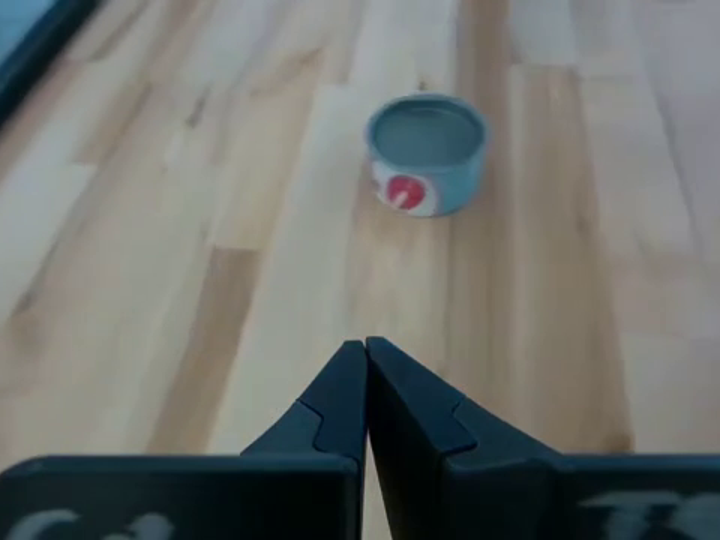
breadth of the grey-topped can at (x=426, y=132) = 2.4 in
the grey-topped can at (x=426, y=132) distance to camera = 10.6 in
